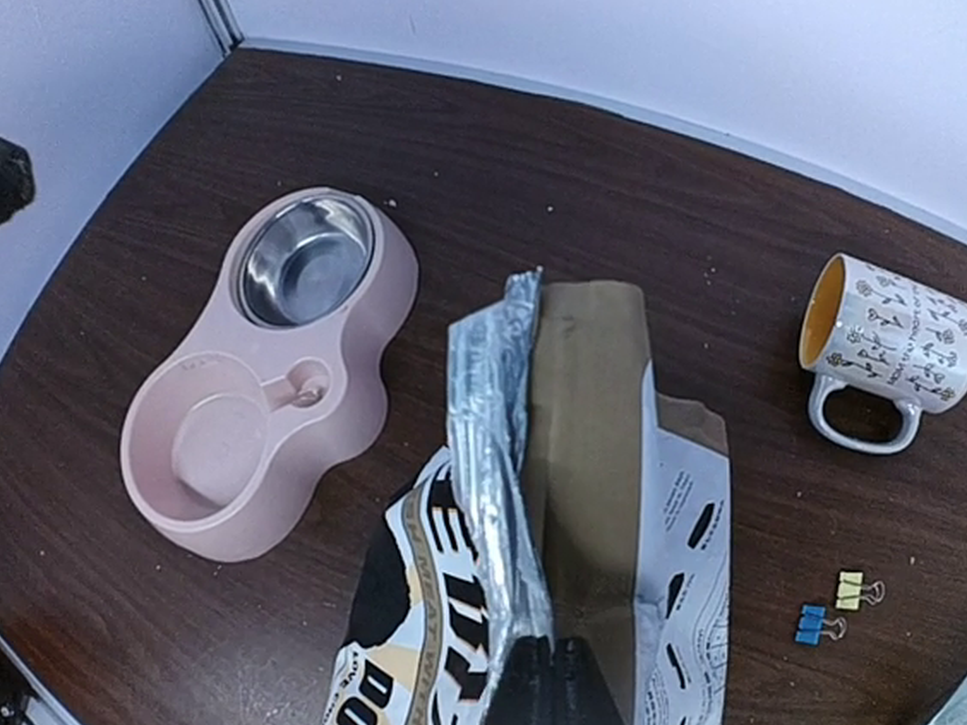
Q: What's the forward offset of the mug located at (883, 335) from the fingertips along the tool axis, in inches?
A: That'd be 9.8 inches.
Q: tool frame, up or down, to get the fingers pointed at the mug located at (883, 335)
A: The gripper should go down.
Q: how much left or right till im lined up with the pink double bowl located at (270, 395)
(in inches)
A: 7.4 inches left or so.
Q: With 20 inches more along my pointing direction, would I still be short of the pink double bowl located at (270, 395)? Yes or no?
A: No.
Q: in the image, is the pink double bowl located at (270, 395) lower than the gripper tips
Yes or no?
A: No.
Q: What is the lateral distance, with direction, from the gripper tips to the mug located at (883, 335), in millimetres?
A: That's 220 millimetres right.
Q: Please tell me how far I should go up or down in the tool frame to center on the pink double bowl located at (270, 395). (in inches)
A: Move the gripper 3.5 inches down.
